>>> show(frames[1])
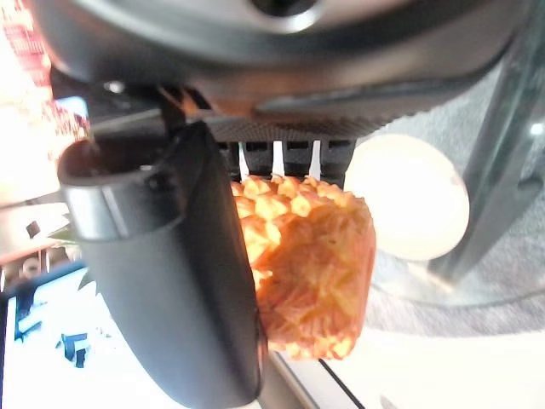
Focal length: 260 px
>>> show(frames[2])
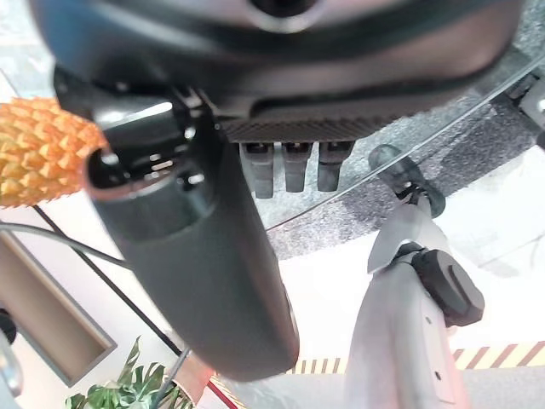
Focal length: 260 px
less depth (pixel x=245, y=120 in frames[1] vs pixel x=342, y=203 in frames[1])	pixel x=245, y=120 in frames[1]
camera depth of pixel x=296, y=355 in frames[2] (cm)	9.2
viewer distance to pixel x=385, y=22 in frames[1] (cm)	3.8
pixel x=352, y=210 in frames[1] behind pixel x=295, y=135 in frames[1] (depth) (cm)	2.6
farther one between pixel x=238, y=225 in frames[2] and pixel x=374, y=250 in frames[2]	pixel x=374, y=250 in frames[2]
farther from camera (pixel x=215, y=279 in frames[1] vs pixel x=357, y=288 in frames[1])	pixel x=357, y=288 in frames[1]
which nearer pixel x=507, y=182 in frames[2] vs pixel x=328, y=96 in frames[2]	pixel x=328, y=96 in frames[2]
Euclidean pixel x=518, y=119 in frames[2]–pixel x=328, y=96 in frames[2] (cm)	70.3
